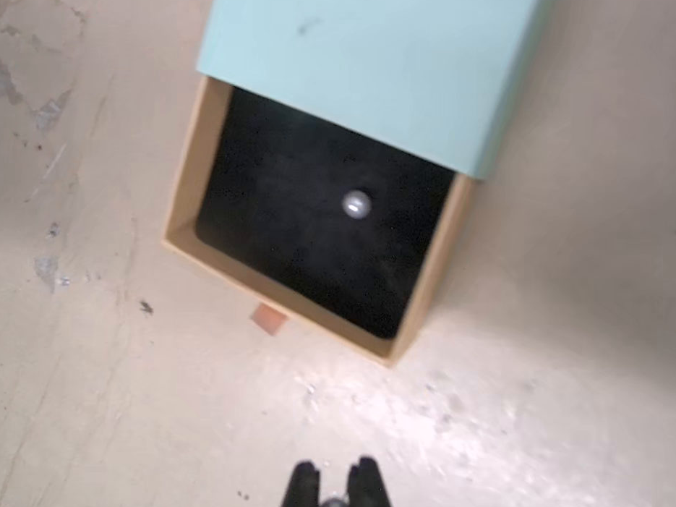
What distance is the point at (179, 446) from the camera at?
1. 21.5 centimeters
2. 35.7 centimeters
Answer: 1
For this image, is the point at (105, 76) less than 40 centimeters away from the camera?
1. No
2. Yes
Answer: 2
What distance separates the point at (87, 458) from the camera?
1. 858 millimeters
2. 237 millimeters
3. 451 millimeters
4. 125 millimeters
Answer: 2
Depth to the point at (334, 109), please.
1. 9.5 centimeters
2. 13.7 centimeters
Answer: 2
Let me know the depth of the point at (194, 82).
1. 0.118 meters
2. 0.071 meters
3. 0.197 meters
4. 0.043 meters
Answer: 3
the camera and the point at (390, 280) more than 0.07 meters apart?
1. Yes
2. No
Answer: 1
